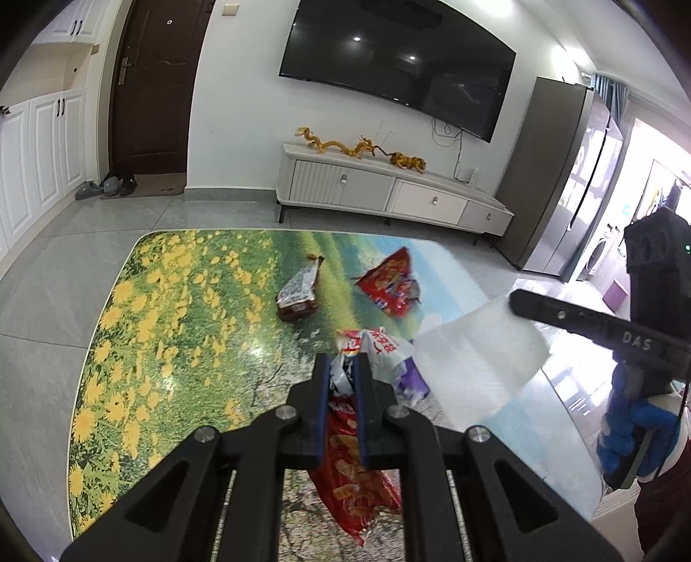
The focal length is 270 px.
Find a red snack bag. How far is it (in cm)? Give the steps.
Location: (387, 283)
Edge pixels: (375, 303), (411, 268)
Span in the image = √((411 − 375)² + (303 − 268)²) = 50 px
Actual span ≈ 6.4 cm
Depth = focal length × actual span / span in the image = 270 × 6.4 / 50 = 34.6 cm
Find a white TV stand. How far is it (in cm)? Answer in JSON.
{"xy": [329, 180], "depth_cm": 132.6}
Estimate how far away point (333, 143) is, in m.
1.36
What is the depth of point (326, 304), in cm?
31.8
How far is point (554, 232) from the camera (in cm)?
161.8
